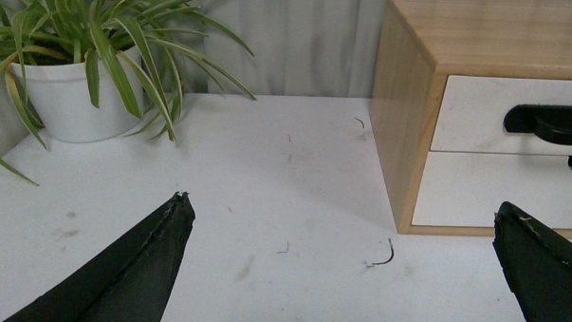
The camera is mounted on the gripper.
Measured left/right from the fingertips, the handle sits 22 cm right.
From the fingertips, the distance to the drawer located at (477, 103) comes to 28 cm.
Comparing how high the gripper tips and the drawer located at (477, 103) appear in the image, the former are lower.
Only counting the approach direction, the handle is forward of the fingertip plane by 20 cm.
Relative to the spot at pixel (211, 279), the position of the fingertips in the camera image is higher.
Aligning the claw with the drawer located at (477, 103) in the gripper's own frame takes 15 cm right and 9 cm down.
